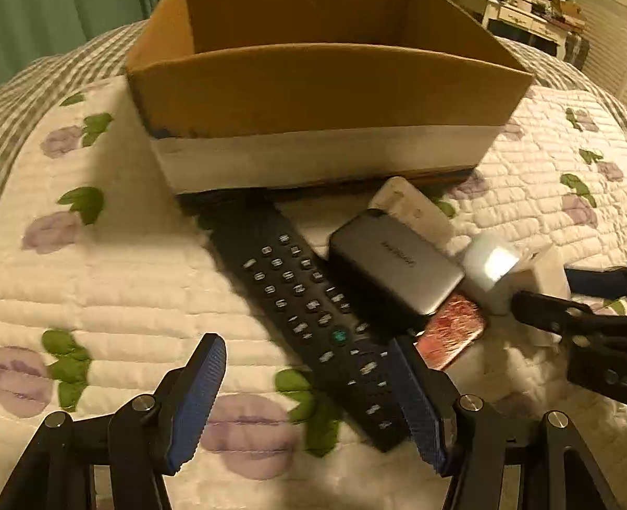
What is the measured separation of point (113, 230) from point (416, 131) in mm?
186

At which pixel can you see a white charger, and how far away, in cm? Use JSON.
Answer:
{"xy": [414, 209], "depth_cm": 17.2}

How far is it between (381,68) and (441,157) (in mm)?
85

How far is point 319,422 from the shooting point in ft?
0.445

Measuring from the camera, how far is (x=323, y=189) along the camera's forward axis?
19.4cm

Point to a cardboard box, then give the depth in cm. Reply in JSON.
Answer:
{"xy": [317, 105], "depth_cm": 13.3}

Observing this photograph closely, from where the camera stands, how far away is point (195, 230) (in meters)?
0.183

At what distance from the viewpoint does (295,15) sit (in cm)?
23.5

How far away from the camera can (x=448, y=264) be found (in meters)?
0.150

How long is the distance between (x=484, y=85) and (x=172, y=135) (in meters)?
0.159

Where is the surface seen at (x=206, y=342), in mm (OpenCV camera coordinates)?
(-37, 30, 104)

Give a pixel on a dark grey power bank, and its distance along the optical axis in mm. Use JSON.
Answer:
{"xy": [392, 267], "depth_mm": 148}

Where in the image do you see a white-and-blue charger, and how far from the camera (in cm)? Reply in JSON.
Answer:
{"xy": [510, 271], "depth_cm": 16.8}

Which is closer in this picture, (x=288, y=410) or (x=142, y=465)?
(x=142, y=465)

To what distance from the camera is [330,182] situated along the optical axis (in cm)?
18.7

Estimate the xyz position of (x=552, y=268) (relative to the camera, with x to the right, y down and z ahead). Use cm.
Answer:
(13.9, 0.7, 14.9)

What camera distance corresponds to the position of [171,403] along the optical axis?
0.240ft

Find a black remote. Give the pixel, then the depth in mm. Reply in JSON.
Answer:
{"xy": [311, 307], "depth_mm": 153}

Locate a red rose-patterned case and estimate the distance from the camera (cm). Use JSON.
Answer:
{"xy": [452, 329], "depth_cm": 16.6}

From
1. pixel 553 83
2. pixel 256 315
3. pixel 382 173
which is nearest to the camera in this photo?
pixel 256 315

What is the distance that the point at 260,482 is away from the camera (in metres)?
0.115

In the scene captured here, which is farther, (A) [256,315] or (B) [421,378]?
(A) [256,315]

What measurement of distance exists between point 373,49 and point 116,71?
0.302 m
